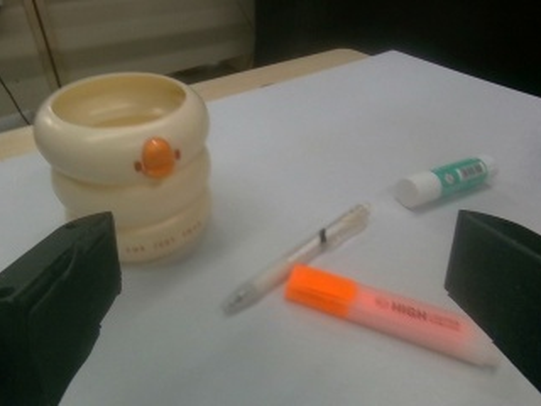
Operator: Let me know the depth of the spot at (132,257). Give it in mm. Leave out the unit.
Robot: 236
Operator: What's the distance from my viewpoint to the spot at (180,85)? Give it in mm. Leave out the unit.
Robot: 236
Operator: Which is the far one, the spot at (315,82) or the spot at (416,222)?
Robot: spot at (315,82)
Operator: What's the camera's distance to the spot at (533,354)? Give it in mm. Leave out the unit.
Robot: 75
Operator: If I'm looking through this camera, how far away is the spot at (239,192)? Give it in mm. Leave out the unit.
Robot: 312
